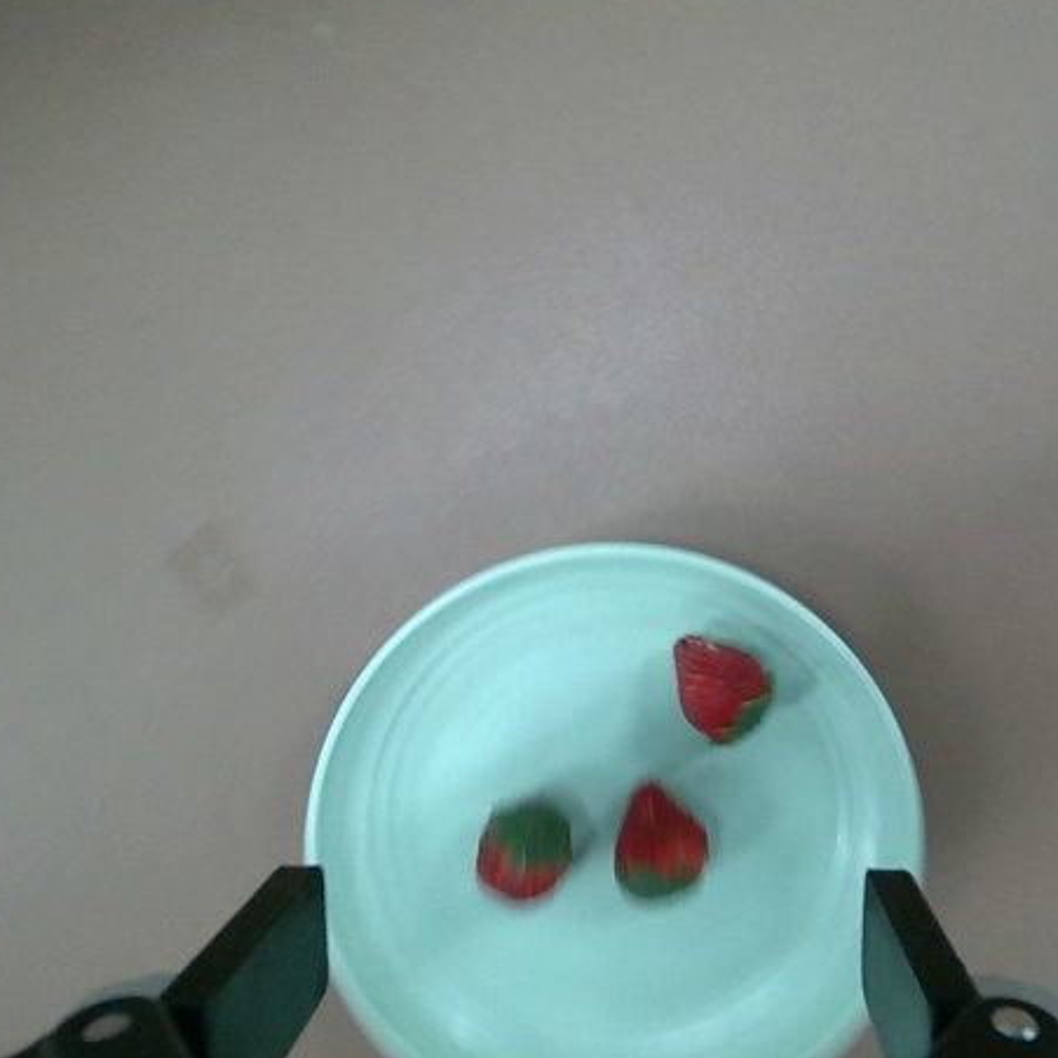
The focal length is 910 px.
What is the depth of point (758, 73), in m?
0.304
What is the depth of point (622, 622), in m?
0.309
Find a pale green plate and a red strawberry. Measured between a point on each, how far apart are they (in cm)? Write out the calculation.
Pale green plate: at (524, 686), depth ~ 31.1 cm
Red strawberry: at (723, 681), depth ~ 28.8 cm
Gap across the image ~ 6.6 cm
Depth gap = 31.1 - 28.8 = 2.3 cm
Straight-line distance = sqrt(gap across the image**2 + depth gap**2) = sqrt(6.6**2 + 2.3**2) = 7.0 cm
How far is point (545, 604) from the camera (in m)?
0.304
